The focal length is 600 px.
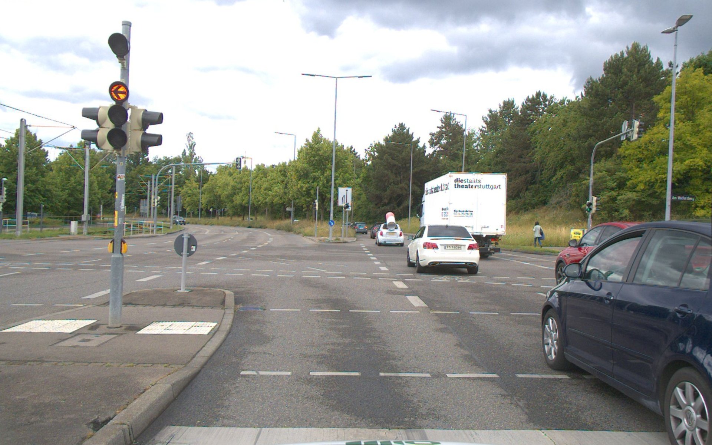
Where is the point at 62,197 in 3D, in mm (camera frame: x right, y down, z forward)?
(-34989, -2409, 70052)

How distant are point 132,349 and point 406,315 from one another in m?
4.38

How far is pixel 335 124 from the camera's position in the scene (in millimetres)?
42679

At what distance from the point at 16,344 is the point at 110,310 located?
102 inches

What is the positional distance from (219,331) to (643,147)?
1893 inches

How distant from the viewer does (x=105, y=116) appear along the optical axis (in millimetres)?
7827

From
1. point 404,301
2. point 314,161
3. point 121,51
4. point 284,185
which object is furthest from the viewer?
point 284,185

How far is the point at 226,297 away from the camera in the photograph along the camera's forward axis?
10.7 metres

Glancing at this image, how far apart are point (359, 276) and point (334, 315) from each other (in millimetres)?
6987

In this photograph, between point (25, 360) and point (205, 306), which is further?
point (205, 306)

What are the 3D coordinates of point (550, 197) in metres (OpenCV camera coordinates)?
(21.11, -2.23, 67.10)

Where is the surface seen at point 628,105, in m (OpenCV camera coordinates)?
(25.69, -10.38, 57.74)

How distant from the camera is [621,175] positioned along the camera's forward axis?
160 feet

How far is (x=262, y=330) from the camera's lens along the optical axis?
27.0 feet

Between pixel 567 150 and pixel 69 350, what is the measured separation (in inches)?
2273

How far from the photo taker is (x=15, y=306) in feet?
32.9

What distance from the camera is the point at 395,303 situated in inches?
438

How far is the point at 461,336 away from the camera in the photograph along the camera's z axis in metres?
8.00

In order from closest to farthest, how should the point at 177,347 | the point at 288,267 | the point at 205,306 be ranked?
1. the point at 177,347
2. the point at 205,306
3. the point at 288,267

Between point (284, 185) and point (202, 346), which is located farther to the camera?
point (284, 185)

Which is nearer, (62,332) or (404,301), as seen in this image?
(62,332)

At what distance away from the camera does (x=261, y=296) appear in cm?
1170

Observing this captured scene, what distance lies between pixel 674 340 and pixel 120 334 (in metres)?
6.38
